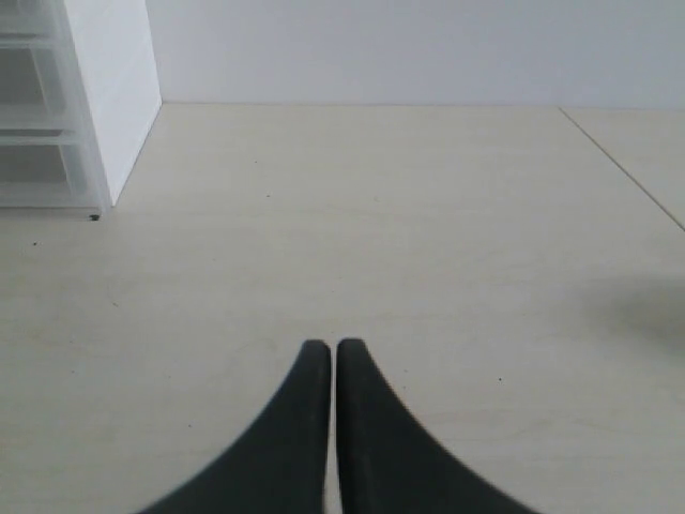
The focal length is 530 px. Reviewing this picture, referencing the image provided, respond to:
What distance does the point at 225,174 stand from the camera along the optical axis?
0.521 metres

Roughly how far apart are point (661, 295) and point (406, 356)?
0.213 meters

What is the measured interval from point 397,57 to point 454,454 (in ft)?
1.567

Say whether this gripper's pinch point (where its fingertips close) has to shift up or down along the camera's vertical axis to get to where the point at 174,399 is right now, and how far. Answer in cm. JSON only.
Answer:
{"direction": "down", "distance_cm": 6.5}

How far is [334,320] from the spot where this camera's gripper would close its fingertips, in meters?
0.249

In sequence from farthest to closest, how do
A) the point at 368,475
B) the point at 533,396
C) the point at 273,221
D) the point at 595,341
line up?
the point at 273,221
the point at 595,341
the point at 533,396
the point at 368,475

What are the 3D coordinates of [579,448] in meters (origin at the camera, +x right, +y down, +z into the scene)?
(0.133, 0.119, 0.298)

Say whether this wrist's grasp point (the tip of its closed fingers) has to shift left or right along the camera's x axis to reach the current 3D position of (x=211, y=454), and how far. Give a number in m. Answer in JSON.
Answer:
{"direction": "left", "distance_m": 0.069}

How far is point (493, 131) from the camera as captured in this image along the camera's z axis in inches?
24.71

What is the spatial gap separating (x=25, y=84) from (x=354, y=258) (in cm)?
28.0

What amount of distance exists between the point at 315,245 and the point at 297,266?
2.9 cm

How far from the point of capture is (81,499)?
26.2 cm

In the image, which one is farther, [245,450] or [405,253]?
[405,253]

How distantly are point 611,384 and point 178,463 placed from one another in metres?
0.263

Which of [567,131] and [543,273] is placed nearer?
[543,273]

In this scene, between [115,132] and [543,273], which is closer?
[543,273]

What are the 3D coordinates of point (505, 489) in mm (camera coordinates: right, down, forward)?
(86, 132, 276)

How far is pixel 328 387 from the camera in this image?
9.4cm

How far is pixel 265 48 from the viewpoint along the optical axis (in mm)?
618

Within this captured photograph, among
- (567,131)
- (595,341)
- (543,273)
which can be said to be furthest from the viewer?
(567,131)

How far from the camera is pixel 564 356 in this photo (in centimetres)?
35.2

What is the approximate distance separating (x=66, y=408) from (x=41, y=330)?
7.1cm

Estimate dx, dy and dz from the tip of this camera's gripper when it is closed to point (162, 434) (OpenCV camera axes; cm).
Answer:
(-9.8, 7.8, 17.2)

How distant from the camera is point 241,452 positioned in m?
0.073

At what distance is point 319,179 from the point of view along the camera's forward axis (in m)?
0.522

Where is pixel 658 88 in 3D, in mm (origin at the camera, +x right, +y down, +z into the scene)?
(406, -187, 679)

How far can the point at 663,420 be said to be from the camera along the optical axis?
1.035 ft
